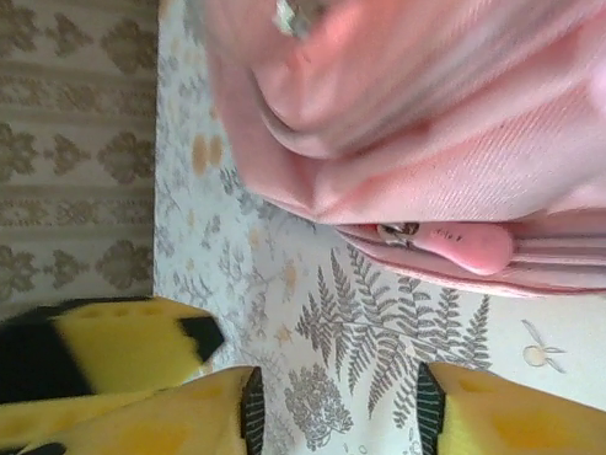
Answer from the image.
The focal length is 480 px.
the spot at column 124, row 67 or the spot at column 374, row 310 nearer to camera
the spot at column 374, row 310
the spot at column 42, row 49 or the spot at column 209, row 164 nearer to camera
the spot at column 209, row 164
the spot at column 154, row 359 or the spot at column 31, row 52 nearer to camera
the spot at column 154, row 359
Checking: how far is the spot at column 154, row 359 from the spot at column 374, row 310? I need it in cm.
11.5 cm
Next, the distance between the spot at column 124, row 67 and the spot at column 209, row 164. I need it in cm.
26.3 cm
